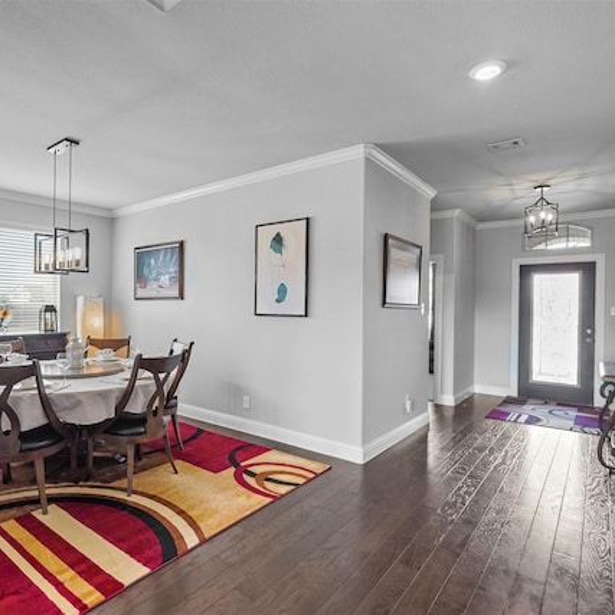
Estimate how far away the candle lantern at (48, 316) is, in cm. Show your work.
Endpoints: (48, 304), (48, 332)
Physical size ≈ 35.9 cm
Apparent size = 332 - 304 = 28 px
Focal length ≈ 440 px
Distance from the camera = focal length × physical size / apparent size = 440 × 35.9 / 28 = 564.1 cm
